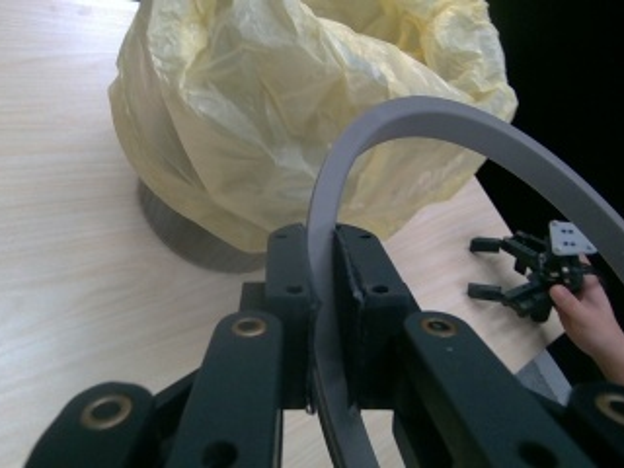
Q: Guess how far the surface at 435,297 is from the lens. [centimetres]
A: 55 centimetres
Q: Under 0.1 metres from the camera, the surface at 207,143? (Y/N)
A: N
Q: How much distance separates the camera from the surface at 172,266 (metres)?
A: 0.37 metres
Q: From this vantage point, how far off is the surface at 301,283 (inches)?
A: 3 inches
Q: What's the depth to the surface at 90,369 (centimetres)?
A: 30 centimetres
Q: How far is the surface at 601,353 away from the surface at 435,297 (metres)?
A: 0.19 metres
